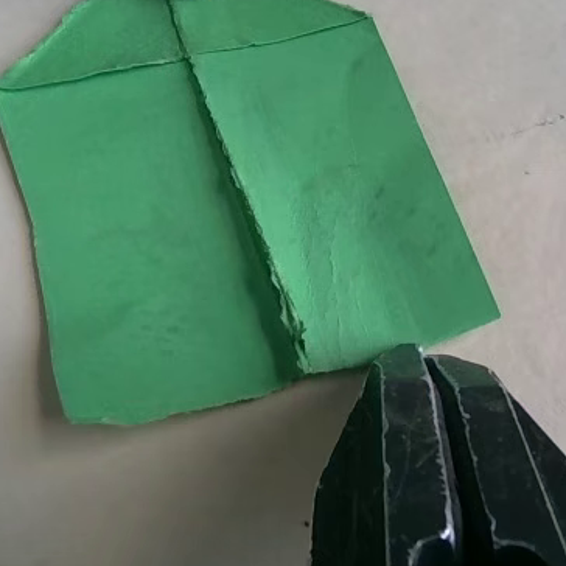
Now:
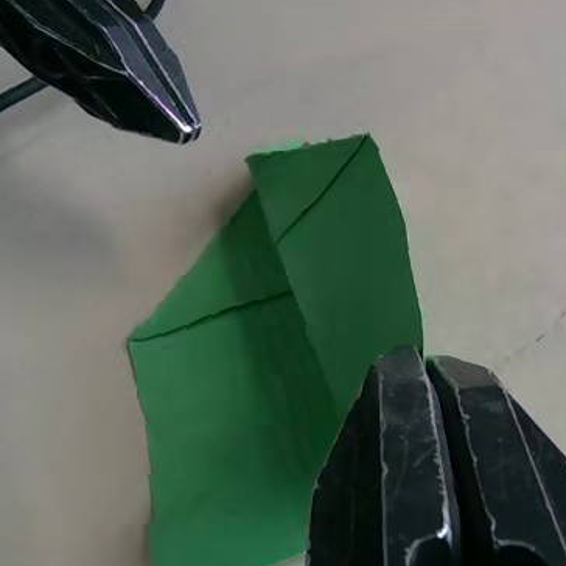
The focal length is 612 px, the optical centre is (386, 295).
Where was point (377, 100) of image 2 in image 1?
out of view
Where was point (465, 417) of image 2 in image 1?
on the gripper
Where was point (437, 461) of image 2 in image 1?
on the gripper
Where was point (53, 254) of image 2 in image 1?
out of view
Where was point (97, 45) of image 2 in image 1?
out of view
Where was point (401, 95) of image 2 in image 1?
out of view
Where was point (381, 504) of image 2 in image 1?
on the gripper
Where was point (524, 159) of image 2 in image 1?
out of view
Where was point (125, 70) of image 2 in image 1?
out of view
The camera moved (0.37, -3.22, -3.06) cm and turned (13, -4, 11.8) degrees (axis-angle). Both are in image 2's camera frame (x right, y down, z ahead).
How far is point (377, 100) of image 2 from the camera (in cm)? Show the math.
Same point in image 1: out of view, so can't triangulate
Estimated depth ≈ 23.0 cm
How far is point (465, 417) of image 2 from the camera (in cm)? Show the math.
Same point in image 1: it moves with the camera, so can't triangulate
Estimated depth ≈ 7.2 cm
